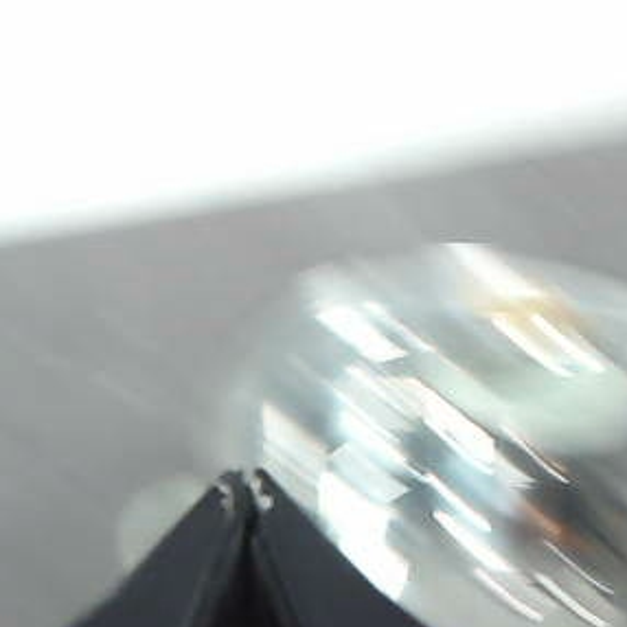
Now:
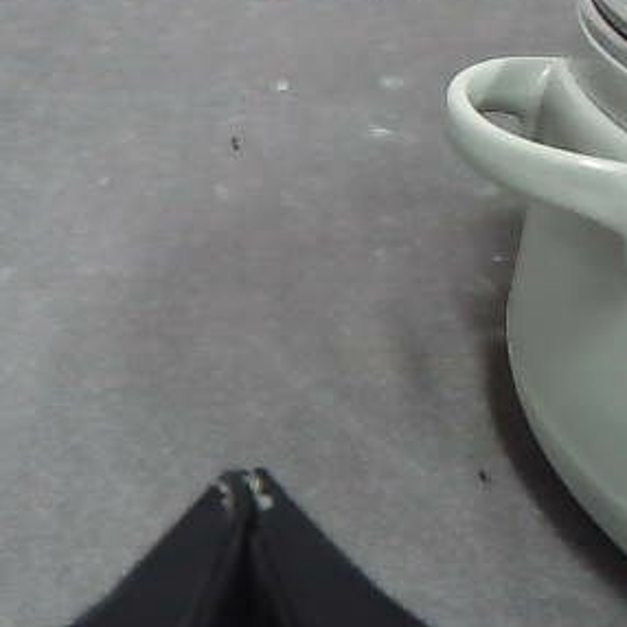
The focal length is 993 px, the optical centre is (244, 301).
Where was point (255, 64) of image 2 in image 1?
[37, 332]
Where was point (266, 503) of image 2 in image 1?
on the gripper
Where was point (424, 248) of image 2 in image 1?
hidden
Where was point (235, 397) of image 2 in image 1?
out of view
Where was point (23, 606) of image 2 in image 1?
out of view
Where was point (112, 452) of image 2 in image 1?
out of view
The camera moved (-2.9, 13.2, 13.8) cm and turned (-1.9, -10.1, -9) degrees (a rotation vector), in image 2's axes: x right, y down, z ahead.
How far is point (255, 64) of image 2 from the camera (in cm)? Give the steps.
Match in image 1: (37, 332)
Lens distortion: small
Corrected for the turn = (37, 332) rotated by (1.9, 10.1, 9) degrees = (215, 280)
Parallax in y = 280 - 64 = 216 px
Pixels from centre = 280 - 301 = -21 px
Depth = (focal length × move down - pixels from centre × move ahead) / parallax = (993 × 13.2 - (-21) × 13.8) / 216 = (13107.6 - (-289.8)) / 216 = 13397.4 / 216 = 62.0 cm
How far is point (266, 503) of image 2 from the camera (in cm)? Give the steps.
Match in image 1: it moves with the camera, so can't triangulate
Estimated depth ≈ 11.8 cm
